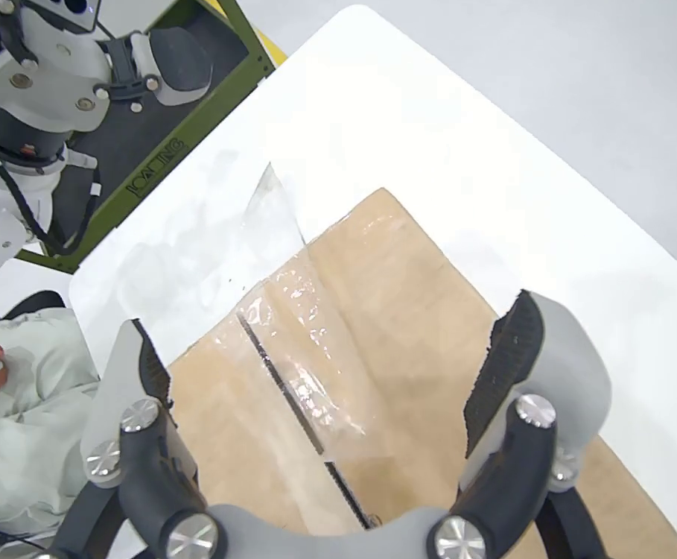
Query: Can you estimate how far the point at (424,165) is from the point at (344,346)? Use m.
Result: 0.257 m
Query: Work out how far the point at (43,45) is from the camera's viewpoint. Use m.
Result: 0.201 m
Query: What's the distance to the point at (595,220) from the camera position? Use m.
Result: 0.318 m
